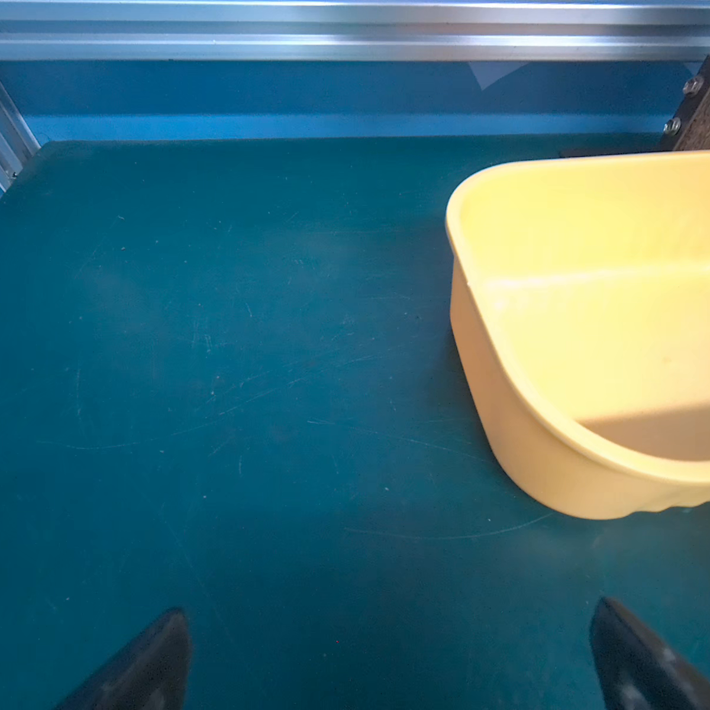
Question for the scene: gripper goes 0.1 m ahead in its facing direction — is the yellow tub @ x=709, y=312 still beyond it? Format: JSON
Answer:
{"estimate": true}
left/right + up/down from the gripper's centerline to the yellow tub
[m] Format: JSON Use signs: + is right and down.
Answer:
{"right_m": 0.188, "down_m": -0.022}
